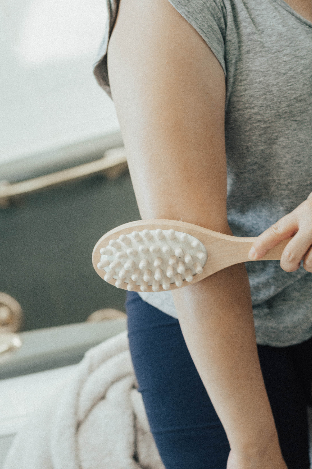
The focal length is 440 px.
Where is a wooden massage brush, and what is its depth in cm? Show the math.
Location: (168, 254)
Edges: (92, 259), (286, 245)
Size in pixels = sqrt((286 - 92)**2 + (259 - 245)**2) = 195 px
Real size ~ 19.0 cm
Depth = focal length * real size / size in pixels = 440 * 19.0 / 195 = 42.9 cm
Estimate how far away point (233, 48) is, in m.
0.452
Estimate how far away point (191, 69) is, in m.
0.422
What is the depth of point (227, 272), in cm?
46.5
